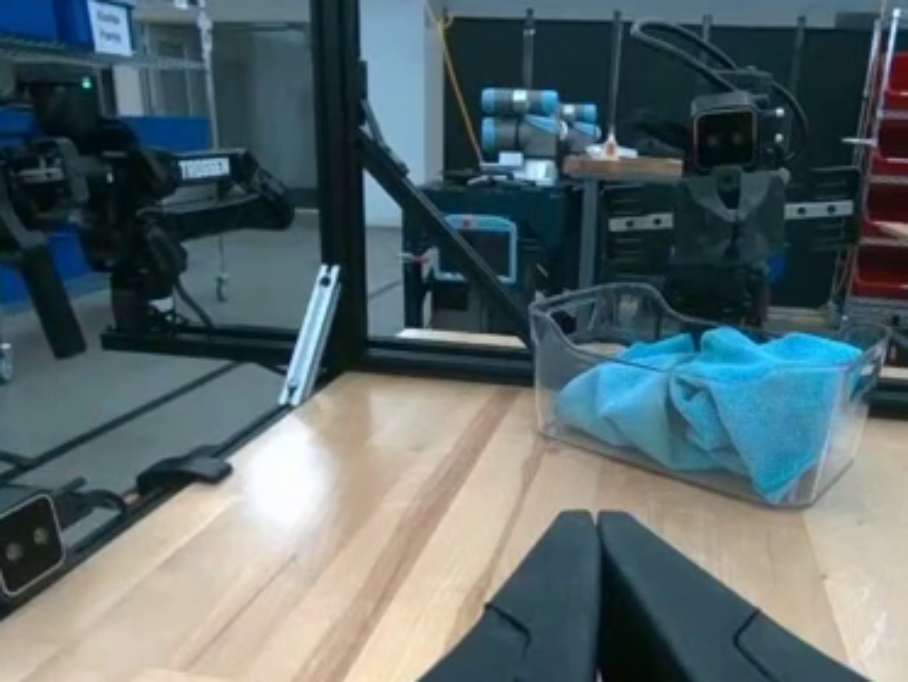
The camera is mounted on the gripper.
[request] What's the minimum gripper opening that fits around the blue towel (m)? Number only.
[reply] 0.109
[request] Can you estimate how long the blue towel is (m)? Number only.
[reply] 0.154
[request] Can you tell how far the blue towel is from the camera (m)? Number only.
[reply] 0.534
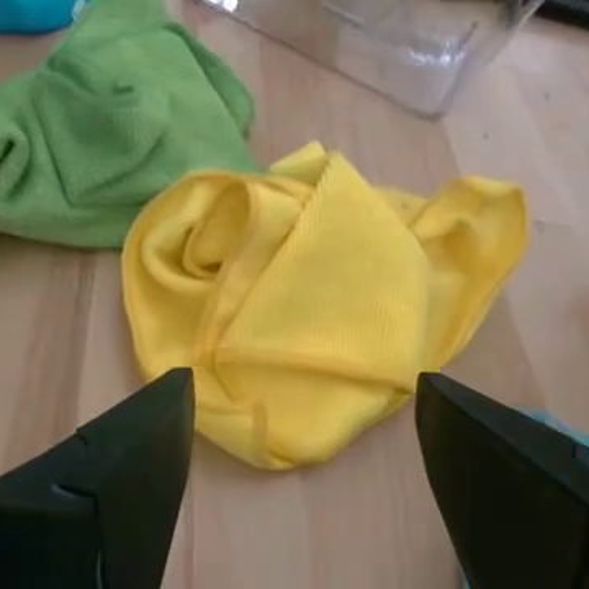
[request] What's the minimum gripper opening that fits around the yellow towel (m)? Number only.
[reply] 0.132
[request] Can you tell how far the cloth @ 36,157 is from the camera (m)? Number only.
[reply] 0.232
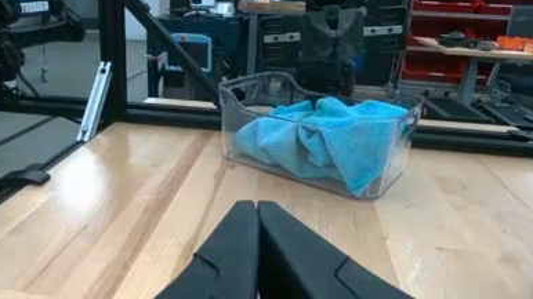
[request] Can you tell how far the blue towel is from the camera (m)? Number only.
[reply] 0.533
